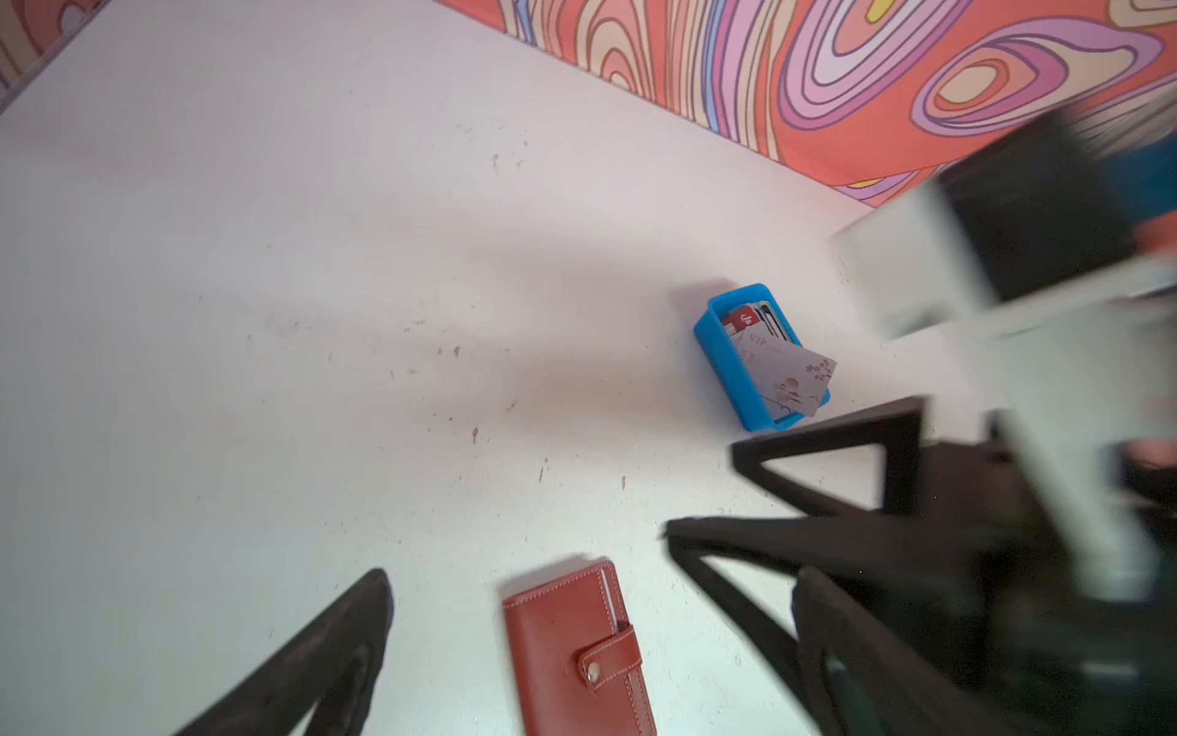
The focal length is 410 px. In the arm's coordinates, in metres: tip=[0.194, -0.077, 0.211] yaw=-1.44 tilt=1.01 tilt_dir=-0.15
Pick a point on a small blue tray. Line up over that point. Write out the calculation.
Small blue tray: pixel (713, 338)
Going straight down, the gripper lands at: (460, 596)
Offset right in the image ≈ 0.206 m
Offset up in the image ≈ 0.206 m
Image right, in the arm's axes = (cos(yaw), sin(yaw)) = (cos(-1.44), sin(-1.44)) = (0.130, -0.991)
Image up, in the arm's axes = (-sin(yaw), cos(yaw)) = (0.991, 0.130)
Move = offset right * image right + offset up * image up = 0.206 * (0.130, -0.991) + 0.206 * (0.991, 0.130) = (0.231, -0.177) m
Goal = tip + move = (0.194, -0.077) + (0.231, -0.177) = (0.425, -0.254) m
Length of the move = sqrt(0.231^2 + (-0.177)^2) = 0.291 m
Lined up before the move (within 0.02 m)? 0.291 >= 0.02, so no
